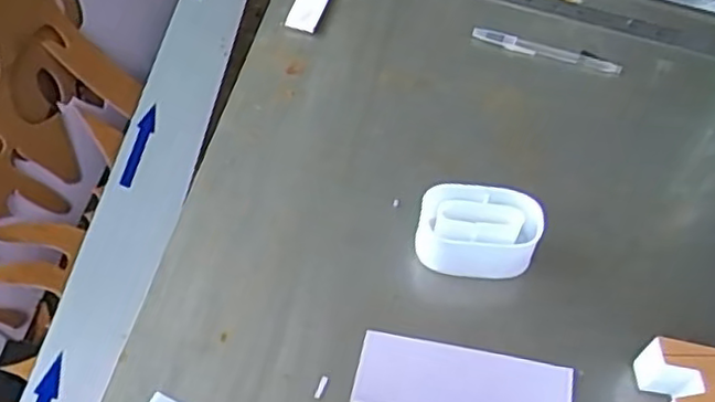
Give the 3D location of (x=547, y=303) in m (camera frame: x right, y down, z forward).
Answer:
(0.138, 0.074, 0.535)

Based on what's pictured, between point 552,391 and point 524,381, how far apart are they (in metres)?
0.018

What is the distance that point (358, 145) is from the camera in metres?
0.613

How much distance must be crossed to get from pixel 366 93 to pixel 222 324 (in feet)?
0.829

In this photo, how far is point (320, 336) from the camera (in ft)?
1.657

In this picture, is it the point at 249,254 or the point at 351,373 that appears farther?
the point at 249,254

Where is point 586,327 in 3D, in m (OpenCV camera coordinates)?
(0.161, 0.089, 0.521)

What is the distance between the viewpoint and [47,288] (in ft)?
4.215

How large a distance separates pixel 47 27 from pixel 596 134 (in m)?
1.121

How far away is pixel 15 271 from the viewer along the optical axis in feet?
4.132

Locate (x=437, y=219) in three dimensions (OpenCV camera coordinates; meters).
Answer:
(0.056, 0.013, 0.519)

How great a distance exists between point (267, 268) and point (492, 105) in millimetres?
251

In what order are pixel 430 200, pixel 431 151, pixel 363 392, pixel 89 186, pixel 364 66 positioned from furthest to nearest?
pixel 89 186, pixel 364 66, pixel 431 151, pixel 430 200, pixel 363 392

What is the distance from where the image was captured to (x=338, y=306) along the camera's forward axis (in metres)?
0.521

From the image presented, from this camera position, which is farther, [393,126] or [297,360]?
[393,126]

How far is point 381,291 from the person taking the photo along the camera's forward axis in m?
0.532

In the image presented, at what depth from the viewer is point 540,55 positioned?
2.268 feet

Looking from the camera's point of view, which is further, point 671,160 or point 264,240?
point 671,160

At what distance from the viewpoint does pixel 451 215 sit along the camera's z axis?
1.704 feet

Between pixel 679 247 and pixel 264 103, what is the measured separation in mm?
355

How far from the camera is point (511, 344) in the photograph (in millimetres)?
504

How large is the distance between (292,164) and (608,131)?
27.1 cm

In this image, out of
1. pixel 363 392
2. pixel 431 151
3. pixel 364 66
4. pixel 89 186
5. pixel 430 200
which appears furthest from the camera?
pixel 89 186
